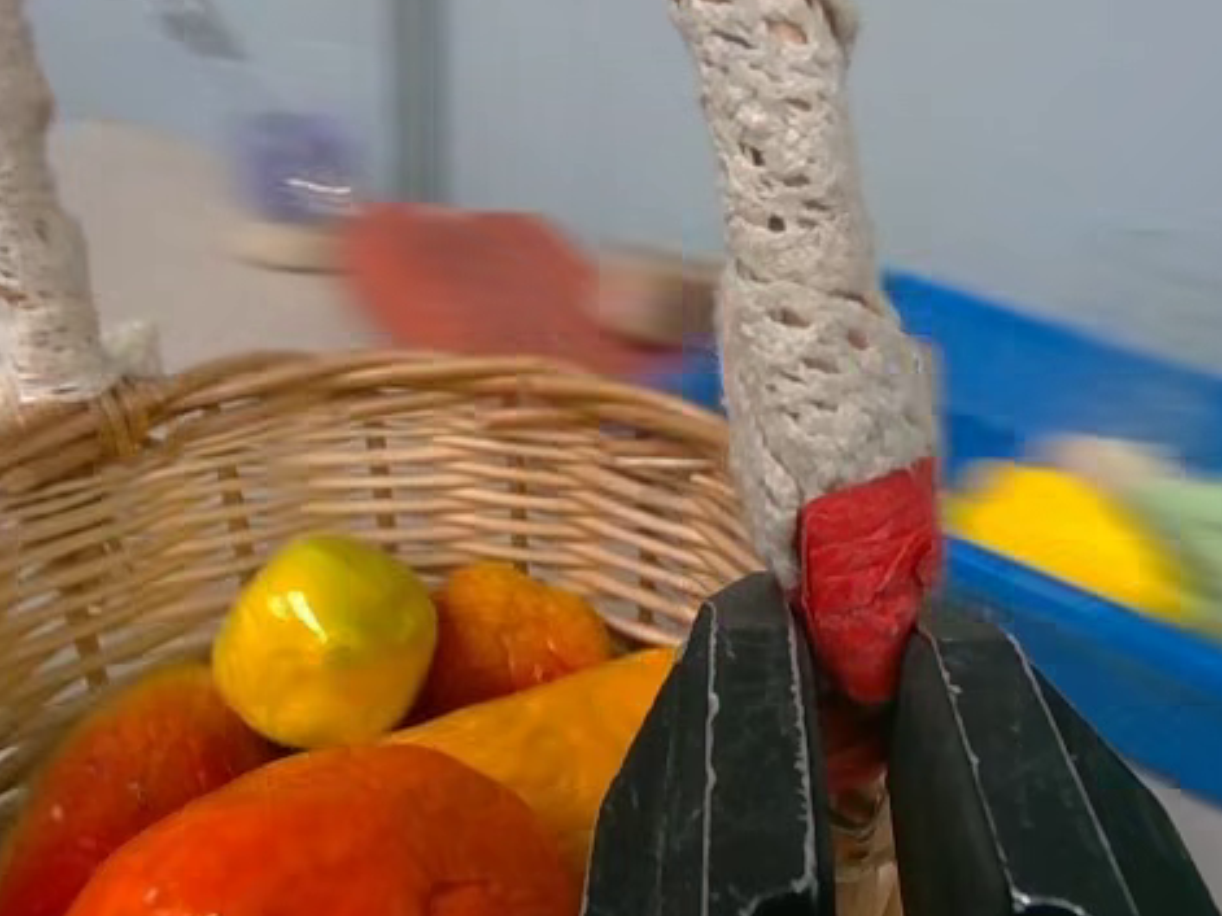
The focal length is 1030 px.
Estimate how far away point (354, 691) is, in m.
0.189
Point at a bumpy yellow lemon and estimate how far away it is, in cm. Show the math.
Position in the image: (325, 647)
Endpoints: (278, 743), (375, 548)
Apparent span = sqrt((375 - 278)^2 + (743 - 548)^2) = 218 px
Actual span ≈ 4.0 cm
Depth = focal length * actual span / apparent span = 1030 * 4.0 / 218 = 18.9 cm
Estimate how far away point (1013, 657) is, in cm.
8.0
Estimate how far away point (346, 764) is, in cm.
13.5
